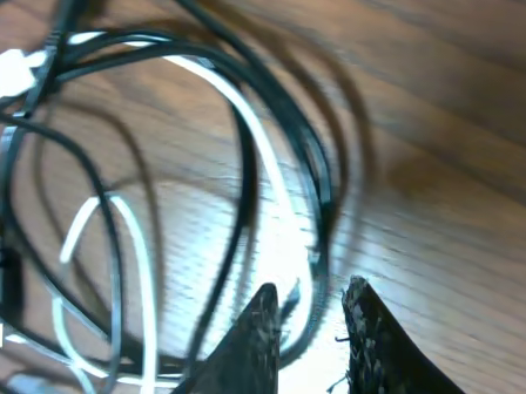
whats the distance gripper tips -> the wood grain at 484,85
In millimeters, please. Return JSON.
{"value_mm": 85}
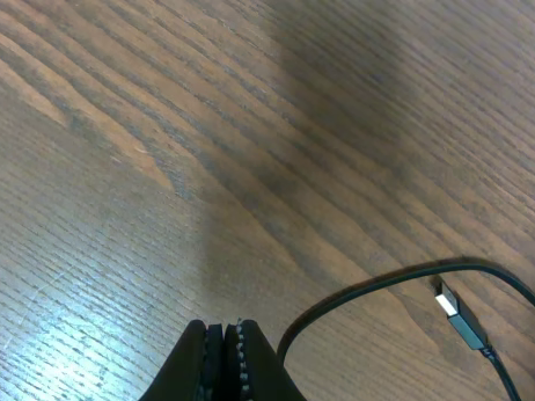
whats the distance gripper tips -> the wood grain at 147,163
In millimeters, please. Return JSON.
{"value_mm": 112}
